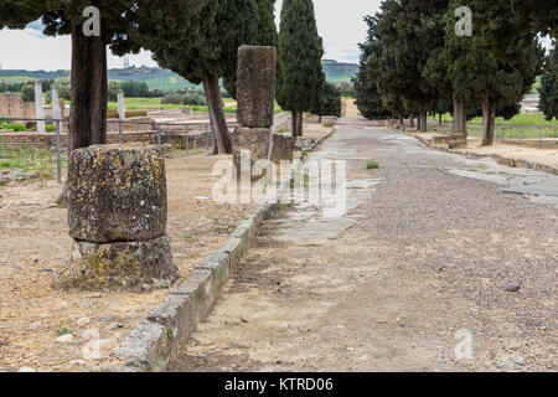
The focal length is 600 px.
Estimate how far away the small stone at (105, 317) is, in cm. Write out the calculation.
Endpoints: (96, 318), (117, 317)
Real size ~ 13.9 cm
Apparent size = sqrt((117 - 96)**2 + (318 - 317)**2) = 21 px
Distance = focal length * real size / apparent size = 600 * 13.9 / 21 = 397.1 cm
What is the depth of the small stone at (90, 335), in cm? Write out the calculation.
Endpoints: (81, 336), (99, 332)
Real size ~ 11.3 cm
Apparent size = sqrt((99 - 81)**2 + (336 - 332)**2) = 18 px
Distance = focal length * real size / apparent size = 600 * 11.3 / 18 = 376.7 cm
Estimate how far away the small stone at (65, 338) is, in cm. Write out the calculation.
Endpoints: (56, 339), (74, 337)
Real size ~ 10.9 cm
Apparent size = sqrt((74 - 56)**2 + (339 - 337)**2) = 18 px
Distance = focal length * real size / apparent size = 600 * 10.9 / 18 = 363.3 cm
